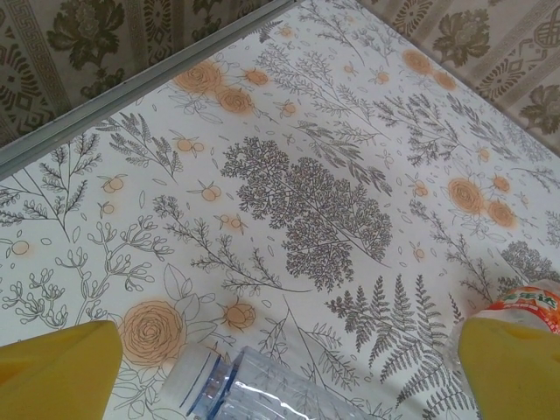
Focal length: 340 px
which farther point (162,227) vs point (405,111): point (405,111)
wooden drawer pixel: No wooden drawer visible.
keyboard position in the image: Not visible.
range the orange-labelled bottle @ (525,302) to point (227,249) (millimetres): 218
